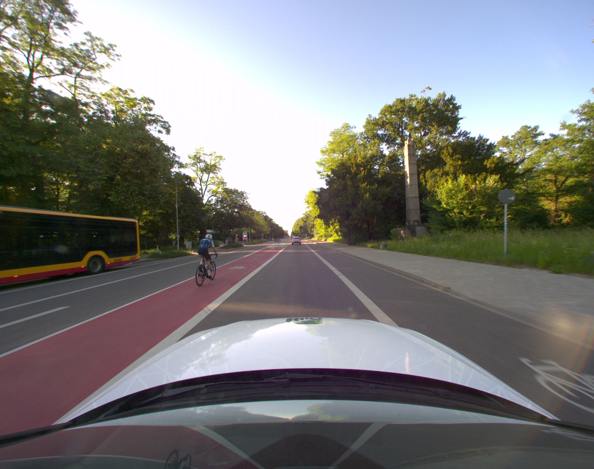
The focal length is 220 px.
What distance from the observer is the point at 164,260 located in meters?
19.8

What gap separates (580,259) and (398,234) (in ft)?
48.8

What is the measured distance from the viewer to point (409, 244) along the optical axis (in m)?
15.8

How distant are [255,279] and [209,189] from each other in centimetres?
4566

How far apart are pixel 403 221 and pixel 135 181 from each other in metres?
30.2

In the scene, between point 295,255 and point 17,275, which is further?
point 295,255

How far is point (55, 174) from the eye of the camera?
17575 millimetres

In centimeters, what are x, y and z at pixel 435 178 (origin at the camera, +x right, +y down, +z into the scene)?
(1424, -575, 2360)

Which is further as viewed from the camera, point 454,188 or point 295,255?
point 454,188

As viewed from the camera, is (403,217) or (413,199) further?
(403,217)

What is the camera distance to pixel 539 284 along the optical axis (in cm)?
580

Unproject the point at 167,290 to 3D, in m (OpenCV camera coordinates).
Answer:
(-3.87, 1.66, 6.45)

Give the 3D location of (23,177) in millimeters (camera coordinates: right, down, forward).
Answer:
(-20017, -4002, 16048)

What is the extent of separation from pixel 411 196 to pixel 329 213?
30.5 ft

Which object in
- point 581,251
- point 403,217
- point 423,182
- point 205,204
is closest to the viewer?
point 581,251

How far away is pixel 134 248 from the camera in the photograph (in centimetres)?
1490

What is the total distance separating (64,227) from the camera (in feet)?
34.7

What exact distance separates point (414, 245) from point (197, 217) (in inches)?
1344

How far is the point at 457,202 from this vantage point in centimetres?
2249

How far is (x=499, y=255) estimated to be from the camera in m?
9.29

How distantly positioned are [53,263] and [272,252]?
1430 cm

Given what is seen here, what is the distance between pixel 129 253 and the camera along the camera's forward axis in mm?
14436

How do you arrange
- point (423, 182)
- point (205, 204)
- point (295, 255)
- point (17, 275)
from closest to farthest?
1. point (17, 275)
2. point (295, 255)
3. point (423, 182)
4. point (205, 204)
